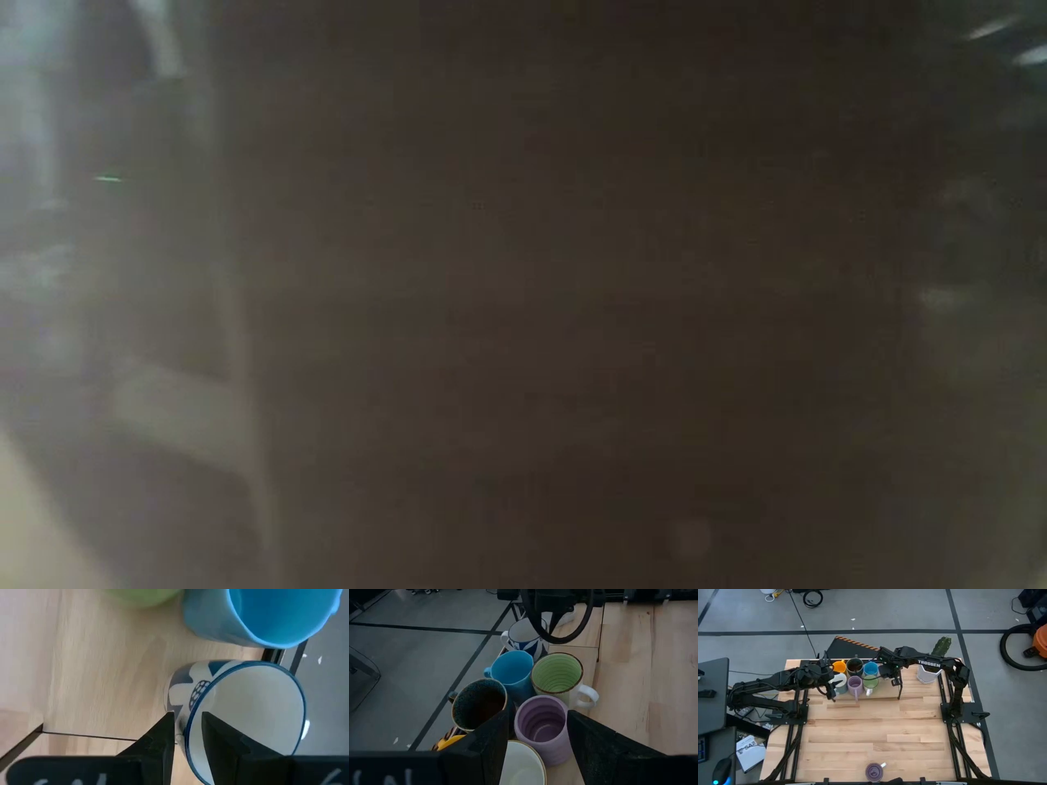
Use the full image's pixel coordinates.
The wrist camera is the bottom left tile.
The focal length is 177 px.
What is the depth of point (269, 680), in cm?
12.1
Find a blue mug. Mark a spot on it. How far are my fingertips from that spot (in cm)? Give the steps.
Where the fingertips would meet: at (190, 717), depth ≈ 10.9 cm
Blue mug: at (261, 614), depth ≈ 15.8 cm
Forward = object depth - fingertip depth = 15.8 - 10.9 = 4.9 cm
Right of the fingertips ≈ 7.0 cm
Down from the fingertips ≈ -8.5 cm
Total distance = sqrt(forward^2 + right^2 + down^2) = sqrt(4.9^2 + 7.0^2 + (-8.5)^2) = 12.1 cm
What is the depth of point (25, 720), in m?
0.208
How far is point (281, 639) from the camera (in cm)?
12.6
